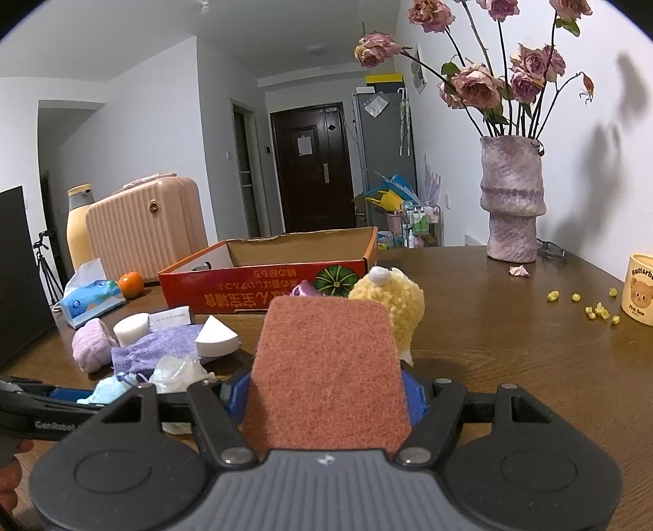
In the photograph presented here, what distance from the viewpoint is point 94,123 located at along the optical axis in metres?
2.383

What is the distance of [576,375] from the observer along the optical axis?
202 millimetres

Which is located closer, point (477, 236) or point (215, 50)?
point (477, 236)

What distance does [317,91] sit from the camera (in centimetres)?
398.6

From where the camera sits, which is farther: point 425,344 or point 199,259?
point 199,259

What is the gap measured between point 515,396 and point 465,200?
1548mm

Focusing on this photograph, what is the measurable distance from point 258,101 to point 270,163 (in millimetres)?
1058

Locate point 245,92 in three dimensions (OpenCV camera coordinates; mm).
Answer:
(-1121, -2752, 3358)

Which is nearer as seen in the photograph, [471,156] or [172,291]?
[172,291]

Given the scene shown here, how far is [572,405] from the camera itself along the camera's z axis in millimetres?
174

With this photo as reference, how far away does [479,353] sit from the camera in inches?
10.56

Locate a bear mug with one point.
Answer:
(638, 289)

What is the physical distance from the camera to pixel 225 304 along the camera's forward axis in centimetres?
41.9

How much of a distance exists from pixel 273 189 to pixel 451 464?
15.949 feet

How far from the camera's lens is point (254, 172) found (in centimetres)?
391.2

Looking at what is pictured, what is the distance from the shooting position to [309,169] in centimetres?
455.7

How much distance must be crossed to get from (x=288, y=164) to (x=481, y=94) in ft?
15.393

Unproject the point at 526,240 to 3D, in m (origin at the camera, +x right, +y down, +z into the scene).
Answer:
(0.372, -0.102, 0.475)

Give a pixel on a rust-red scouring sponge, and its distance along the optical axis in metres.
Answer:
[326, 359], 0.128 metres
